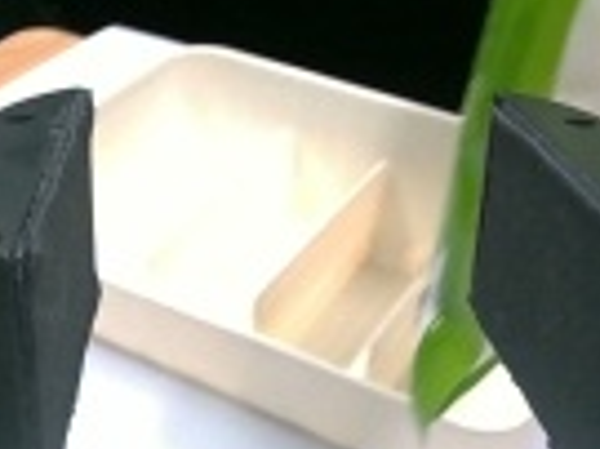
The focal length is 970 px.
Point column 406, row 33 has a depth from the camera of 1221 millimetres.
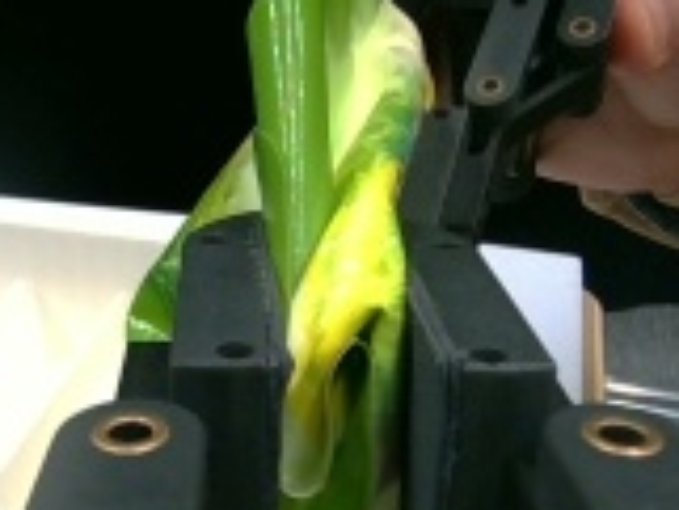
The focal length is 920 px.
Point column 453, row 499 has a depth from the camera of 84 millimetres.
